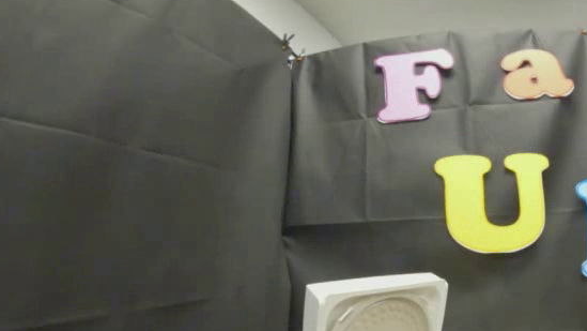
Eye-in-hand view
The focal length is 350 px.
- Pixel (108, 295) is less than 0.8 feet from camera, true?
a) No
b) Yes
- a)
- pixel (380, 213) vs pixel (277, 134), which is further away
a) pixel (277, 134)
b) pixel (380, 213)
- a)
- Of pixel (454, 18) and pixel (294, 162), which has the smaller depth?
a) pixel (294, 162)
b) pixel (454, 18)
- a)
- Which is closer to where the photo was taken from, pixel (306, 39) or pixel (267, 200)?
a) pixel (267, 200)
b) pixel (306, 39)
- a)
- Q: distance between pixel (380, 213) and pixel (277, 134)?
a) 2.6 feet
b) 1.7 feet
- b)
